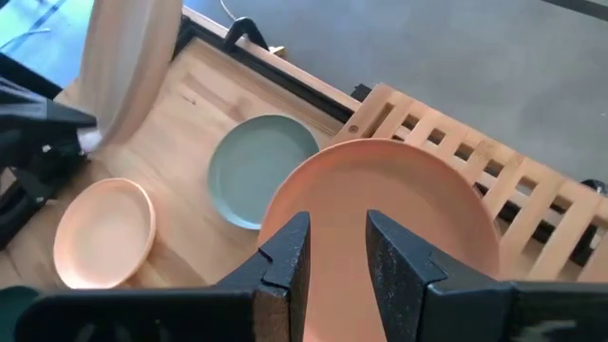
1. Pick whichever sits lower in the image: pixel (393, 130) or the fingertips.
The fingertips.
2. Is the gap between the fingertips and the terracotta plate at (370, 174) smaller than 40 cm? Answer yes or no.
Yes.
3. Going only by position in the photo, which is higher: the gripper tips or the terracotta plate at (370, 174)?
The terracotta plate at (370, 174).
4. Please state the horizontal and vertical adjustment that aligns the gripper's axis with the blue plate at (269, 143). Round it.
Left by 8 cm, down by 8 cm.
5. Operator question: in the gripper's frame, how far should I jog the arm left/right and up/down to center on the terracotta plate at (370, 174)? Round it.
Right by 4 cm, down by 4 cm.
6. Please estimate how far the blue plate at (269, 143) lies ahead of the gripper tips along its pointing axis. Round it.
~39 cm.
